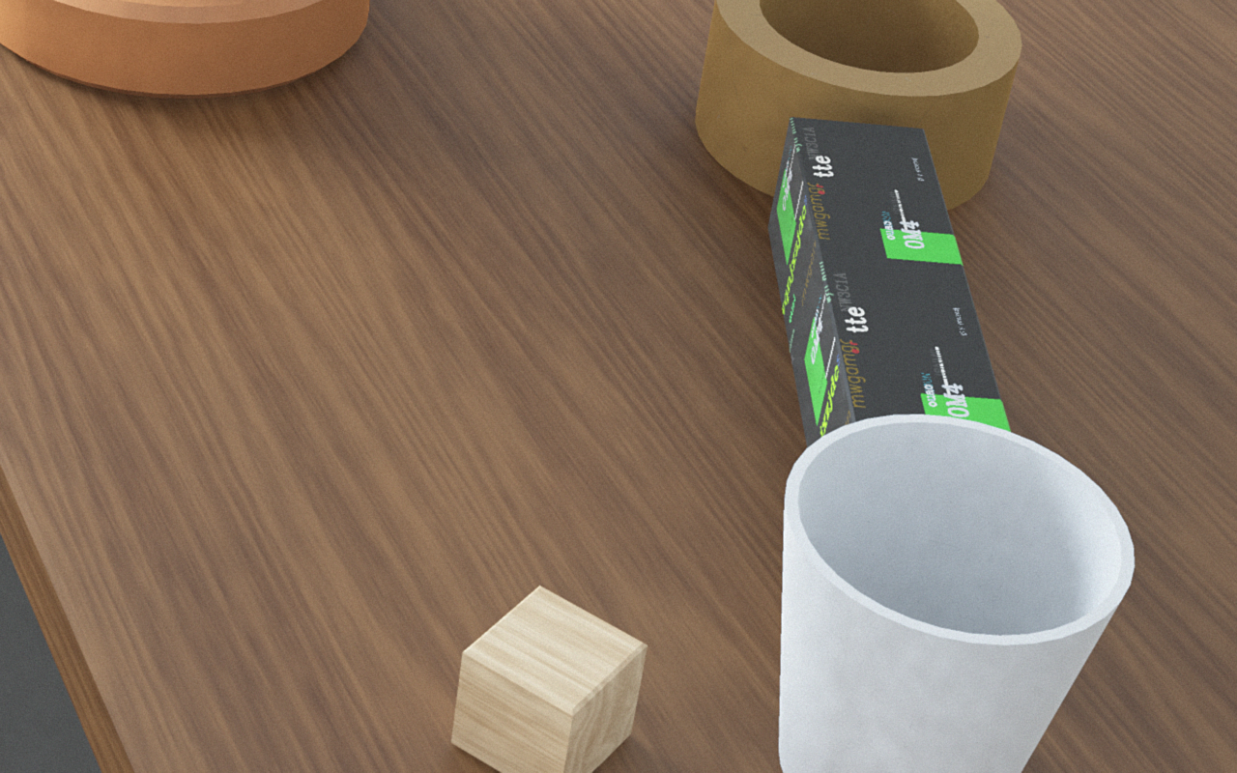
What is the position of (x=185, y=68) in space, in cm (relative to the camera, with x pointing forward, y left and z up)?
(81.3, 14.4, 10.6)

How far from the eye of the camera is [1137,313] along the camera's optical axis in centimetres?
79.6

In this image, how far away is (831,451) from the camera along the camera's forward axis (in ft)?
1.924

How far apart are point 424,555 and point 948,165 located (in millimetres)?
259

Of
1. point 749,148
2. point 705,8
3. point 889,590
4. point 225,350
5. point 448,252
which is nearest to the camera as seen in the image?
point 889,590

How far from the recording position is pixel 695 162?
2.740ft

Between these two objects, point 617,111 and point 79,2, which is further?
point 617,111

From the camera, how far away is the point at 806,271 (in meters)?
0.735

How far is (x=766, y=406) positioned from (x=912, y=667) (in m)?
0.195

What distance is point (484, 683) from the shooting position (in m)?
0.581

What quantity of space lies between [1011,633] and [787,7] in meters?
0.323

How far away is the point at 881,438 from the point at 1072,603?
6.0 centimetres

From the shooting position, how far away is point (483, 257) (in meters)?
0.772

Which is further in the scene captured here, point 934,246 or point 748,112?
point 748,112

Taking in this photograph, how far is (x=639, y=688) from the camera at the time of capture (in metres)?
0.600

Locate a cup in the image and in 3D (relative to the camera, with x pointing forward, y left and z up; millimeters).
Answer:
(945,564), at (615, -82, -45)

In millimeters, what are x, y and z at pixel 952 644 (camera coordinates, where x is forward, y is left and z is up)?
(535, -73, -56)

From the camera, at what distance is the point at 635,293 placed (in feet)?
2.517
